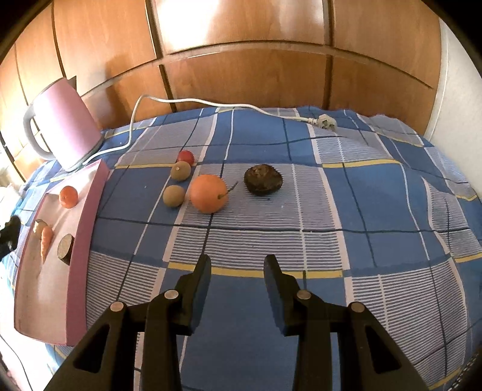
If the red fruit at column 185, row 156 were picked up and set down at the tray at column 87, row 210, it would have traveled across the image to the left.
Left/right direction to push the tray at column 87, row 210 to the plug: right.
For the plug versus the tray at column 87, row 210 in the camera frame, the vertical direction is up.
toward the blue checked cloth at column 361, row 226, the camera-relative depth direction for the red fruit at column 185, row 156: closer
